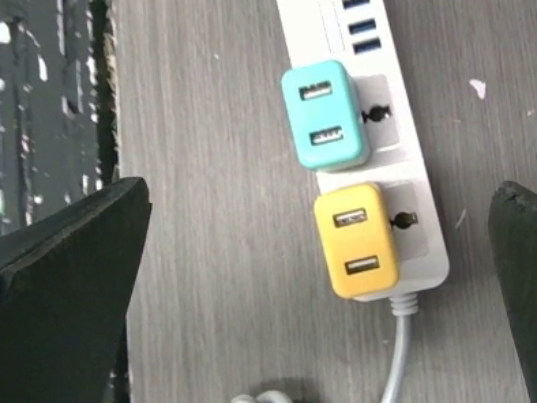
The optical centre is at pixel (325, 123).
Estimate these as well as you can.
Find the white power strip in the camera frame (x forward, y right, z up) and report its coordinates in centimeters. (27.1, 2.1, 4.1)
